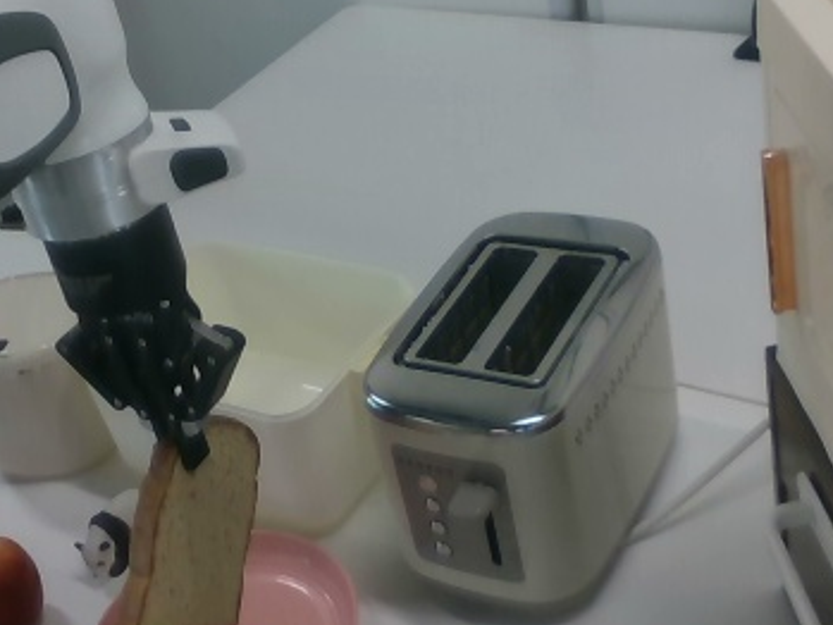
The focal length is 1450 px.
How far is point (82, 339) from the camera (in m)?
0.897
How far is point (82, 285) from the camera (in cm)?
81.9
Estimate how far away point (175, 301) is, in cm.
83.6
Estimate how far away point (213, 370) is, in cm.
84.2
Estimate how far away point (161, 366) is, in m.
0.857
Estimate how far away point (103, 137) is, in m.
0.774
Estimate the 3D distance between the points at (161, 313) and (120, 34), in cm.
16.3
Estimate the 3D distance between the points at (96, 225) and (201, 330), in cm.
9.6
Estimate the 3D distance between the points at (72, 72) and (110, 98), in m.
0.035
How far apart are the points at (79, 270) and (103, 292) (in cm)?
1.8
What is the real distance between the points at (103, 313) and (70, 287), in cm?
2.5
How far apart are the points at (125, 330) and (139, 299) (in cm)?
4.6
